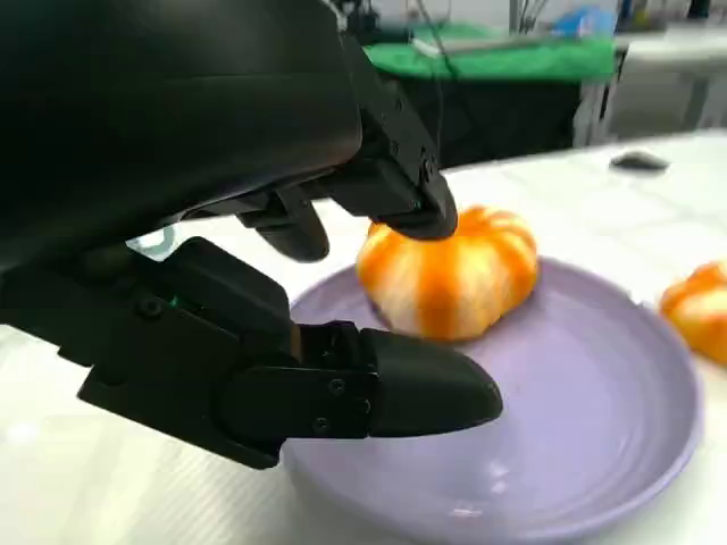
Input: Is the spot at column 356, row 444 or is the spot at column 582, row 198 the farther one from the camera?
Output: Looks like the spot at column 582, row 198.
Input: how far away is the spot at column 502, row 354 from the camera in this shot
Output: The depth is 246 millimeters.
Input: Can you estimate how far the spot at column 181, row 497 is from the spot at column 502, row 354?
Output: Best guess: 171 millimeters.
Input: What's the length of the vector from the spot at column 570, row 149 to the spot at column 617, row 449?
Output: Around 810 millimeters.
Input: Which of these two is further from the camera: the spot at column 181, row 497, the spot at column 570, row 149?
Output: The spot at column 570, row 149 is more distant.
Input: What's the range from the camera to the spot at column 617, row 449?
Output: Roughly 185 millimeters from the viewpoint.
